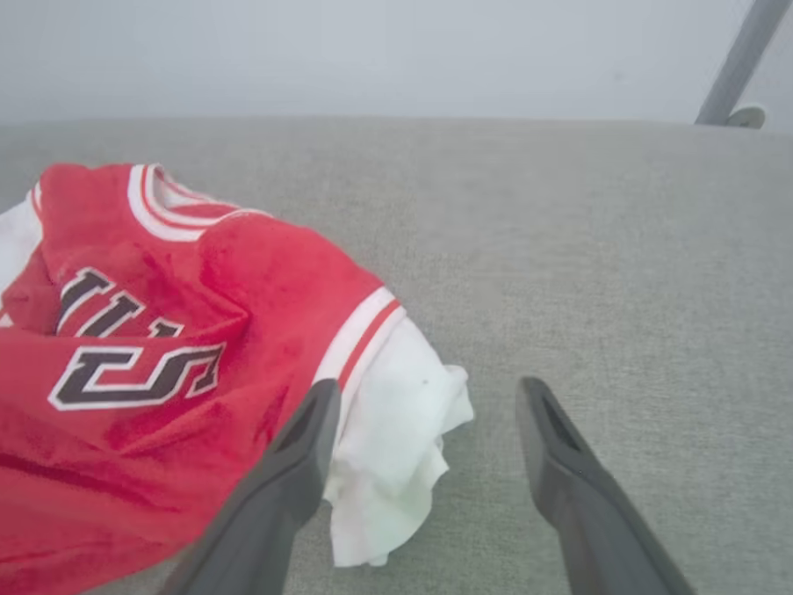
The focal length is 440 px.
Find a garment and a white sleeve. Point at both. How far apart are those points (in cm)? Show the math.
Garment: pixel (68, 427), depth: about 15.7 cm
White sleeve: pixel (411, 405), depth: about 15.9 cm
Difference in the image plane: about 12.7 cm
Depth difference = 15.9 - 15.7 = 0.2 cm
Straight-line distance = sqrt(difference in the image plane^2 + depth difference^2) = sqrt(12.7^2 + 0.2^2) = 12.7 cm
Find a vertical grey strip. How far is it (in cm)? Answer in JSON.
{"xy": [727, 80], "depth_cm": 46.1}
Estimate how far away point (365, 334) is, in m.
0.161
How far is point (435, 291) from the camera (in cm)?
24.5
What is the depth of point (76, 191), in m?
0.254
